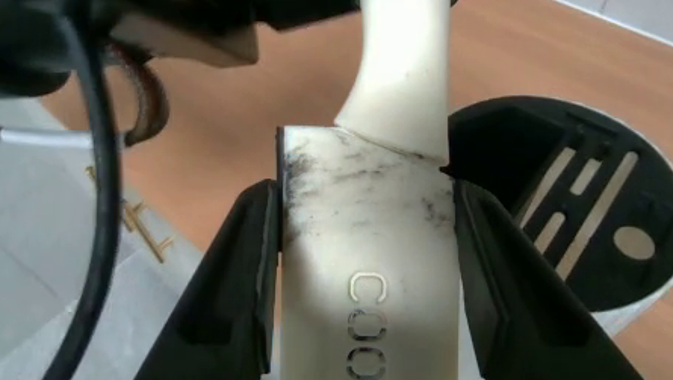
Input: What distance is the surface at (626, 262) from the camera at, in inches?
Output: Approximately 9.1 inches.
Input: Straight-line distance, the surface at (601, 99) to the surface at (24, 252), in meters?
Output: Approximately 1.170 meters.
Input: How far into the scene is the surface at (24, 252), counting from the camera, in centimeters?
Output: Approximately 109.8 centimeters.
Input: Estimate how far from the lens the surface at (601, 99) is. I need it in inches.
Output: Approximately 24.1 inches.
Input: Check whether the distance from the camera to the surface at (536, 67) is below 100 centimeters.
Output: Yes.
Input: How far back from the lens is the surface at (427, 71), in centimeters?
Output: Approximately 14.8 centimeters.
